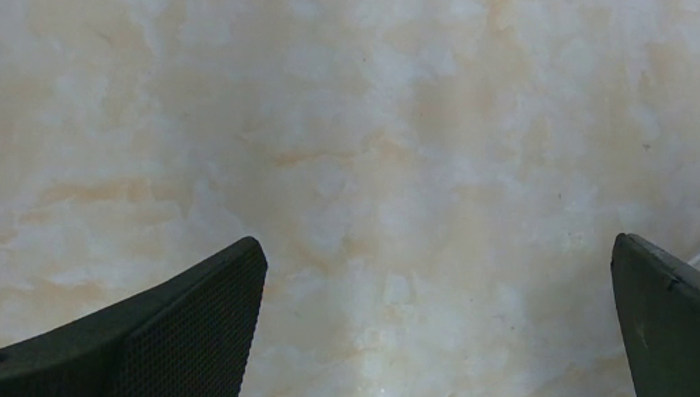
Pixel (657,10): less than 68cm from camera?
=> yep
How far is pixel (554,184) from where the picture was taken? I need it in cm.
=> around 33.5cm
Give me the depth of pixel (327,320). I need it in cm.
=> around 32.9cm
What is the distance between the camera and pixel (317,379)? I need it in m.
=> around 0.328m
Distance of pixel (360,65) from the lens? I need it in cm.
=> around 33.4cm
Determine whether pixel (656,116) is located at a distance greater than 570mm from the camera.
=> nope
